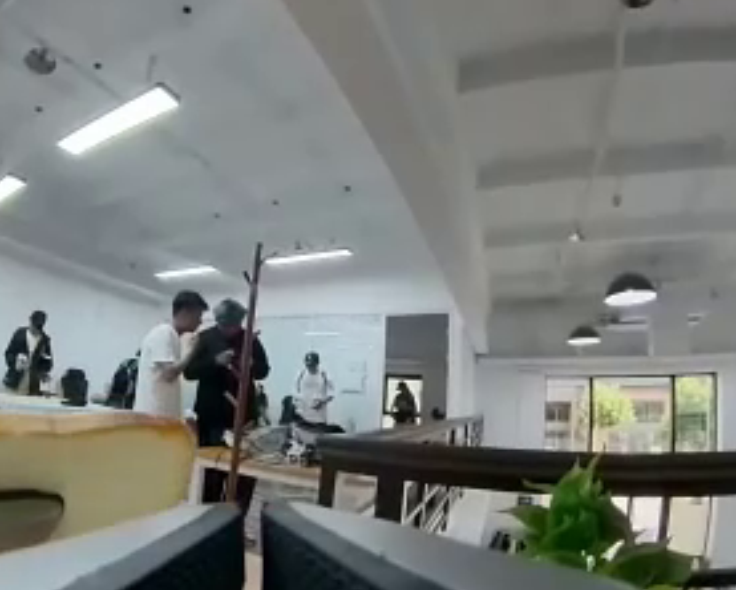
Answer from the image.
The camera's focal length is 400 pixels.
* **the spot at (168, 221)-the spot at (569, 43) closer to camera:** The spot at (569, 43).
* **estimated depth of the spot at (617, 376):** 6.2 m.
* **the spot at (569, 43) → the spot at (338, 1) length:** 2.9 m.
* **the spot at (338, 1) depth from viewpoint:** 1.0 m.
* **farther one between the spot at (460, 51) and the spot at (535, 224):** The spot at (535, 224).
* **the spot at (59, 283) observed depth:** 5.0 m.
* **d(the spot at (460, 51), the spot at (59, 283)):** 6.2 m.
